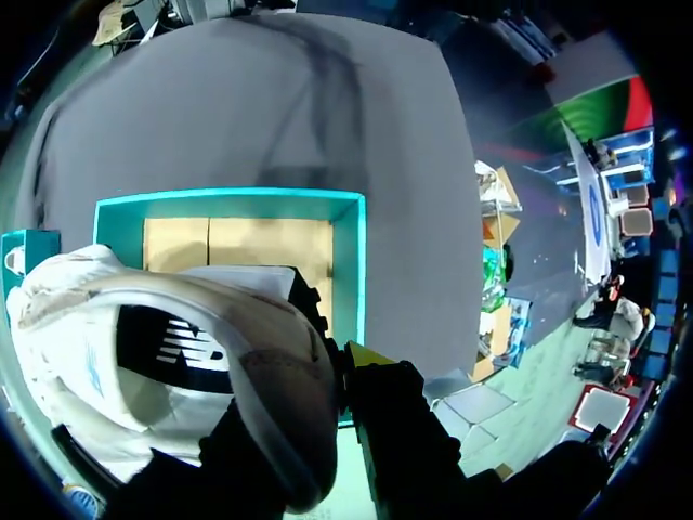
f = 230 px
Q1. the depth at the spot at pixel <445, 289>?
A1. About 44.9 centimetres.

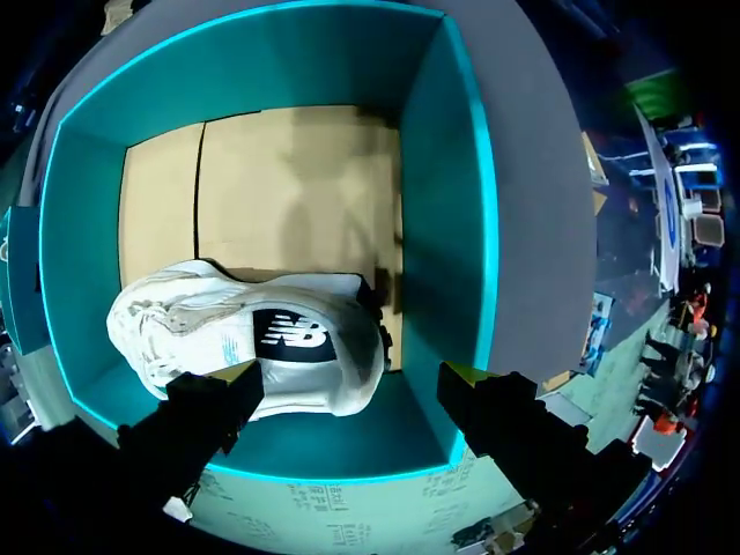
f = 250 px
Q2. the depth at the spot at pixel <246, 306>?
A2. About 13.5 centimetres.

